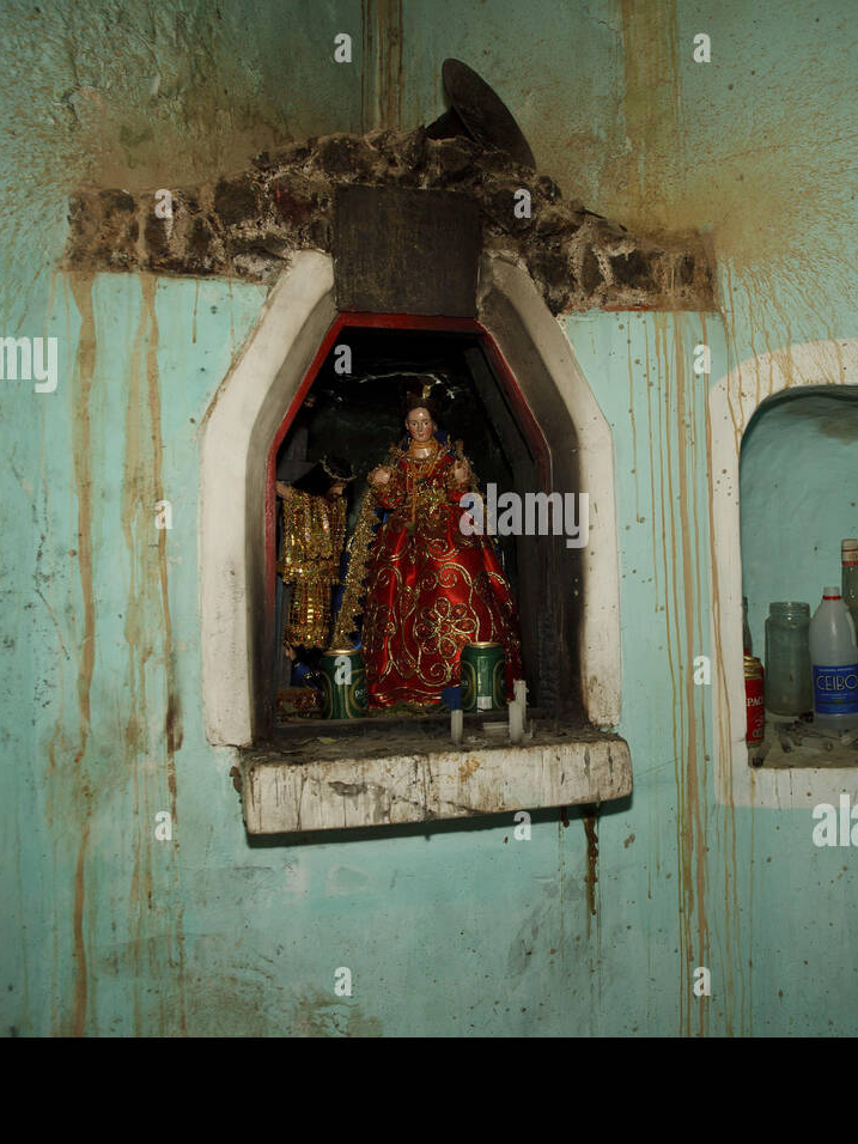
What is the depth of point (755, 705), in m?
2.53
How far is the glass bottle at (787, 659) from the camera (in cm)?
289.8
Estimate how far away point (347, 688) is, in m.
2.38
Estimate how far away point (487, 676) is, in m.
2.37
